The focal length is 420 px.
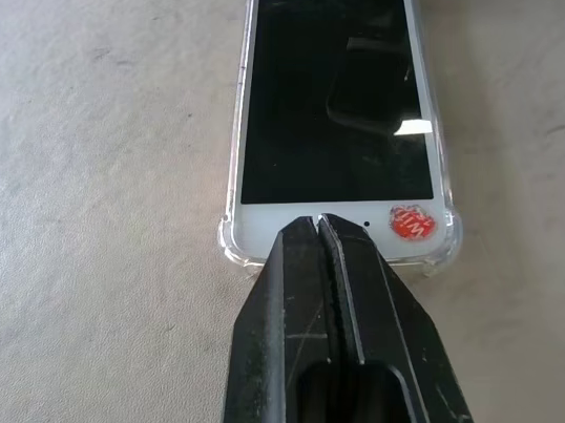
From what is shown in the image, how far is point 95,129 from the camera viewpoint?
0.452ft

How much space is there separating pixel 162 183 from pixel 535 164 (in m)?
0.104

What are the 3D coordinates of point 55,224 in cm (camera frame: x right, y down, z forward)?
(-6.9, 0.4, 12.4)

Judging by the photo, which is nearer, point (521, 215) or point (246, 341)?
point (246, 341)

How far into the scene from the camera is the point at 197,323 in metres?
0.105

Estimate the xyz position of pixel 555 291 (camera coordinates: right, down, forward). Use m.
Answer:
(0.062, 0.018, 0.094)

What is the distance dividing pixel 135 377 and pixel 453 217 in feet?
0.290

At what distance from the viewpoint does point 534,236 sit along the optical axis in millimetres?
101

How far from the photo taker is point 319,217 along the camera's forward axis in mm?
104

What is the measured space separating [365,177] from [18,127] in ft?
0.398

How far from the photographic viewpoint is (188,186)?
0.404 ft

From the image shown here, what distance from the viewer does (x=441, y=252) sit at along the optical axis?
0.331ft

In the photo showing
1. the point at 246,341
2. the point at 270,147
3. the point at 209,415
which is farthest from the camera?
the point at 270,147

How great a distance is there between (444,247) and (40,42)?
0.548ft

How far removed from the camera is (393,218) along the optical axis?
0.344 ft

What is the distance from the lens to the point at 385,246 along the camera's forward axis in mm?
102

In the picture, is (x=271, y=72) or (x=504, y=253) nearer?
(x=504, y=253)

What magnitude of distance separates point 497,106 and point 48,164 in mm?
140

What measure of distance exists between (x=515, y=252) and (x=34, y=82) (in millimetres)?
168

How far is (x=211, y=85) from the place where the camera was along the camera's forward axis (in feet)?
0.456

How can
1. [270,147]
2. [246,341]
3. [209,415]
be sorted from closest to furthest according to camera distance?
[246,341] → [209,415] → [270,147]

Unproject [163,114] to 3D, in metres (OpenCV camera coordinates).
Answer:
(-0.039, -0.032, 0.136)
